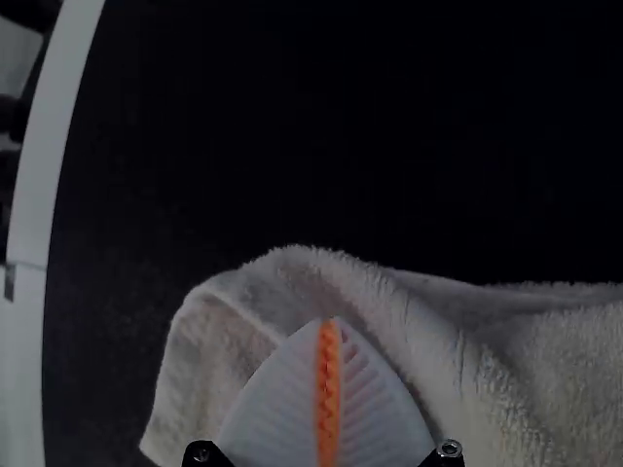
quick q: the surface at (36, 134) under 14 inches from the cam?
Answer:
no
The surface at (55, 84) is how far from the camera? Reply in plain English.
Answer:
20.7 inches from the camera.
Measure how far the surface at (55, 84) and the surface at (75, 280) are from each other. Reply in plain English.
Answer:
Around 10.6 inches, point to point.
